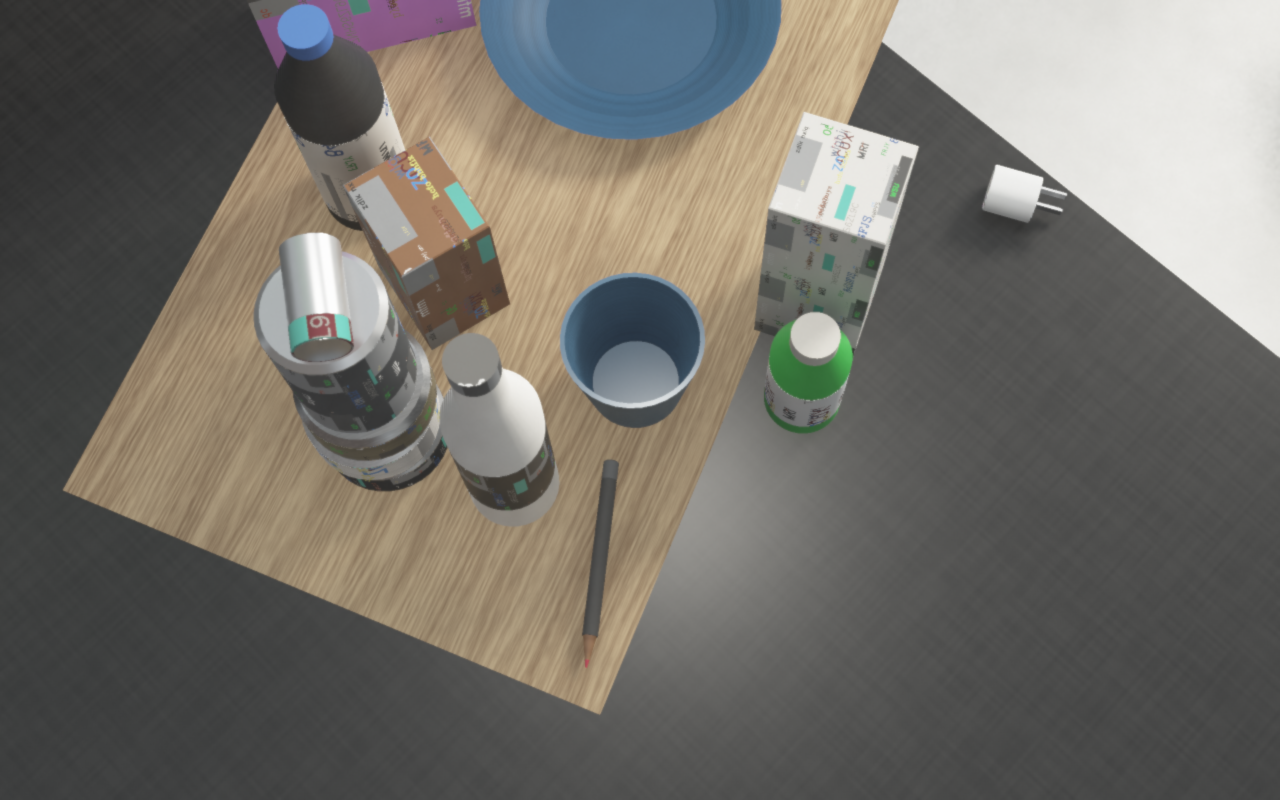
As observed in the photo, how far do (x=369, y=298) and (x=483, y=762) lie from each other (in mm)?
314

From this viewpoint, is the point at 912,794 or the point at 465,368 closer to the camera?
the point at 465,368

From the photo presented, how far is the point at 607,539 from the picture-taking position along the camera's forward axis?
1.019m

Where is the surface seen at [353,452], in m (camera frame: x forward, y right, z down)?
(0.956, -0.174, 0.032)

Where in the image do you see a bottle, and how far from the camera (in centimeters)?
(496, 434), 88.1 centimeters

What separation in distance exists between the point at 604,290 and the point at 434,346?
0.452ft

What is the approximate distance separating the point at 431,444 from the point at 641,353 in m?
0.158

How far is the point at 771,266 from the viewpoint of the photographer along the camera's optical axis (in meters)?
0.969

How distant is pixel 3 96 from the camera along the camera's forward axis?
3.772ft

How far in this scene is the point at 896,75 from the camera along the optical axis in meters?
1.137

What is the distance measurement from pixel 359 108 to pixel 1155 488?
0.568 metres

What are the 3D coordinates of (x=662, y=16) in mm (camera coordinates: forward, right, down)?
(1154, 17, -282)

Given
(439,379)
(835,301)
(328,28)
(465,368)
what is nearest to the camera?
(465,368)

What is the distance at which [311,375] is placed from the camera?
846 mm

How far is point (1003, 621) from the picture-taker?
1.004 meters

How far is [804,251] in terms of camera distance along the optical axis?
3.062 feet

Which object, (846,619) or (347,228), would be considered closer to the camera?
(846,619)

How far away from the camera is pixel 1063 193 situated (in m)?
1.078
